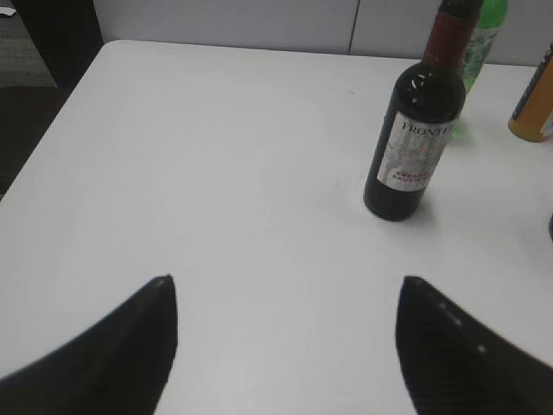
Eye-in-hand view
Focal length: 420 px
Looking down the gripper's axis, how far ahead of the tips is the bottle at (427, 101), in millimeters? Digits only.
Answer:
249
Would lining up on the bottle at (427, 101) mean heading right?
Answer:
yes
From the gripper's perspective, how far above or below its aim is the bottle at (427, 101), in millimeters?
Answer:
23 up
